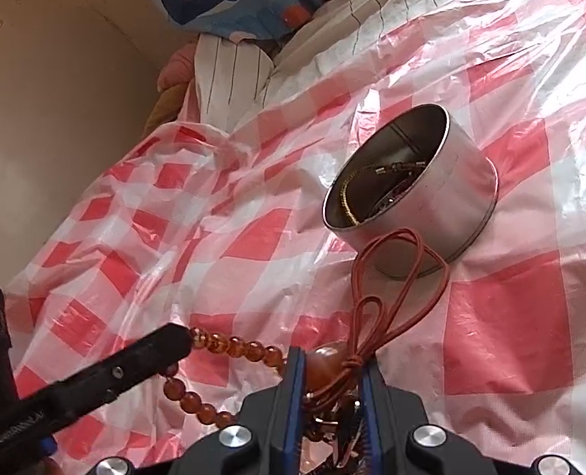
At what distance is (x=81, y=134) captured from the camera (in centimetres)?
102.1

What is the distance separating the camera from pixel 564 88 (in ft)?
0.63

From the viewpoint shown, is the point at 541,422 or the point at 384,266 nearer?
the point at 541,422

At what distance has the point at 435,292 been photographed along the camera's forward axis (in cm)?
18.1

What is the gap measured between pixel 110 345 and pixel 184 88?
64.3cm

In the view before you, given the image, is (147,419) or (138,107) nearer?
(147,419)

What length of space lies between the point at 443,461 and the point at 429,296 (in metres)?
0.13

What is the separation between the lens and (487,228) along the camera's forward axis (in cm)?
18.3

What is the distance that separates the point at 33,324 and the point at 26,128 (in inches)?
28.20

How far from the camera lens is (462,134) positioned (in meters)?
0.20

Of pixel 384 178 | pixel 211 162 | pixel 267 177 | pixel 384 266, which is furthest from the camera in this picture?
pixel 211 162

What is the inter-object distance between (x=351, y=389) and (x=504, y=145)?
178 mm

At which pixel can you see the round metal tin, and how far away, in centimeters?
(416, 191), 18.4 centimeters

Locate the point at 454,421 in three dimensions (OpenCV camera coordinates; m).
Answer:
(0.062, 0.072, 0.136)

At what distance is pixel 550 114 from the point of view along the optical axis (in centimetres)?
19.0

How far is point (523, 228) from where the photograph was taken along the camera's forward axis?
0.16 m

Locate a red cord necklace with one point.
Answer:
(396, 275)

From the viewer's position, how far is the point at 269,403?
0.10 m

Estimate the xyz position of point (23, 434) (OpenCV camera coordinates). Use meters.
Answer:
(-0.108, 0.073, 0.116)
